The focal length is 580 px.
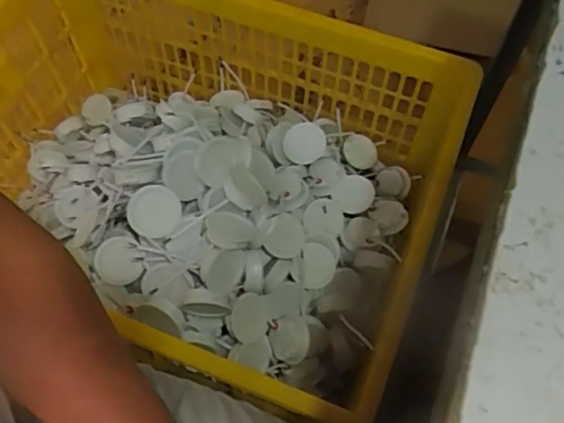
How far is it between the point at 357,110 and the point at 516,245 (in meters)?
0.743

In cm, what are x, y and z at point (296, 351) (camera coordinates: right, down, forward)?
(2.0, 20.3, 84.8)

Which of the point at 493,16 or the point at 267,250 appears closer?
the point at 267,250

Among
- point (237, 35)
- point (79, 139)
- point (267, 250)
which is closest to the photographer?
point (267, 250)

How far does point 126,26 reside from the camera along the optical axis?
3.891ft

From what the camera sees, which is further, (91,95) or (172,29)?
(91,95)

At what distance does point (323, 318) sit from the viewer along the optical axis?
0.920 m

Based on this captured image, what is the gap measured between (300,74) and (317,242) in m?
0.362

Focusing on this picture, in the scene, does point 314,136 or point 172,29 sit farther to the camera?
point 172,29

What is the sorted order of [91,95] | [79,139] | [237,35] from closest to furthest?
[237,35]
[79,139]
[91,95]

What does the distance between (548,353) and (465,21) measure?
1.034 metres

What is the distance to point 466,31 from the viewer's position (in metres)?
1.268

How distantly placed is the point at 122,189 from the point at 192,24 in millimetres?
452

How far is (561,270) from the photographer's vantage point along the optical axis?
42.2cm

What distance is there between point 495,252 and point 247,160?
1.615ft

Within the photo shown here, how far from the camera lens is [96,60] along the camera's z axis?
1256 mm

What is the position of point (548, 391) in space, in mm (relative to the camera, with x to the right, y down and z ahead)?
(174, 118, 380)

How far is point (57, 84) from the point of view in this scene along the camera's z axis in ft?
3.986

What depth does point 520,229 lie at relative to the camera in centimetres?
43.7

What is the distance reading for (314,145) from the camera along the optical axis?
0.960m

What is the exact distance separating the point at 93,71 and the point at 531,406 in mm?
1154

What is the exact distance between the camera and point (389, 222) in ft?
3.282

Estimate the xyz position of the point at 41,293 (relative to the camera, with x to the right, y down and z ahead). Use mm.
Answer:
(-127, 43, 307)
